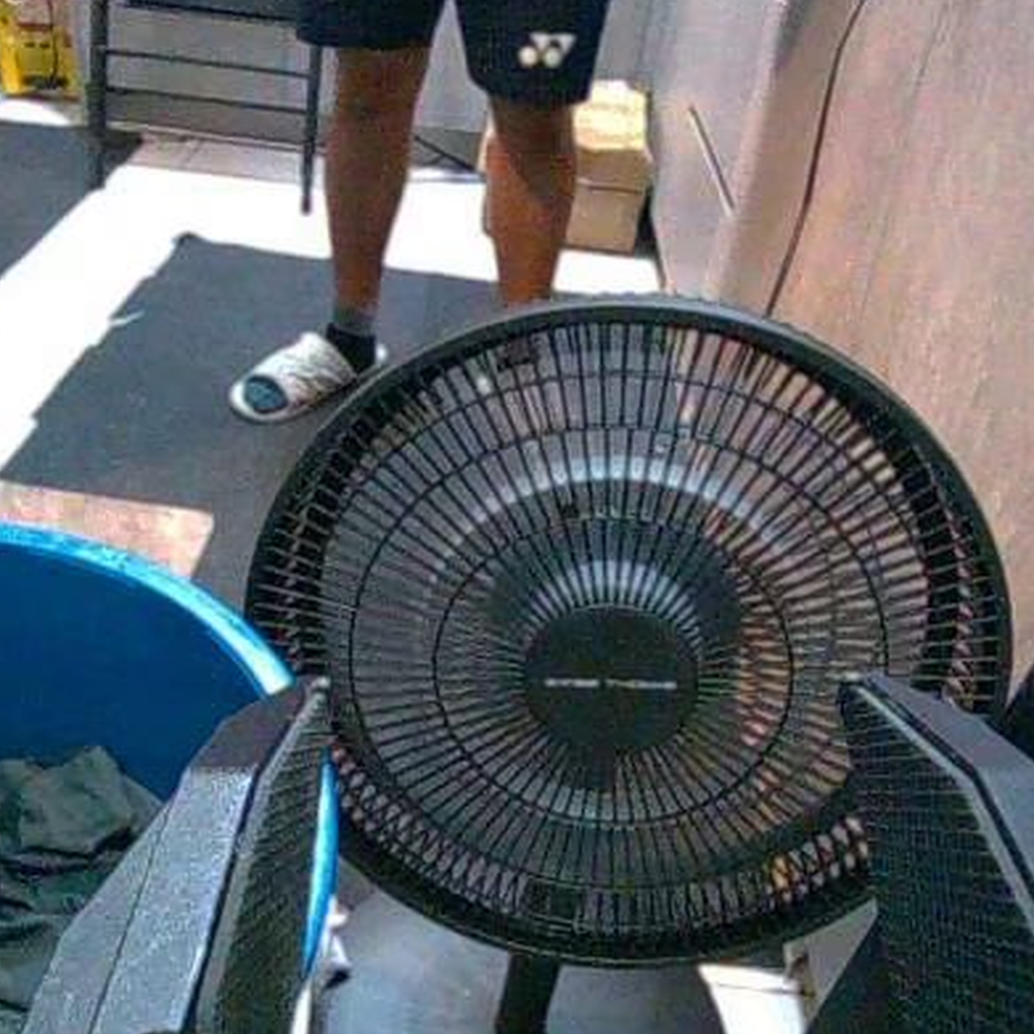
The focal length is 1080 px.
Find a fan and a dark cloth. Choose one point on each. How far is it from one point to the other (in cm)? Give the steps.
Fan: at (591, 556), depth ≈ 47.8 cm
Dark cloth: at (527, 22), depth ≈ 114.5 cm
Difference in the image plane ≈ 58.4 cm
Depth difference = 114.5 - 47.8 = 66.7 cm
Straight-line distance = √(difference in the image plane² + depth difference²) = √(58.4² + 66.7²) = 88.7 cm
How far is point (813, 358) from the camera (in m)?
0.425
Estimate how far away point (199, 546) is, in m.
1.241
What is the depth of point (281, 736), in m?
0.095
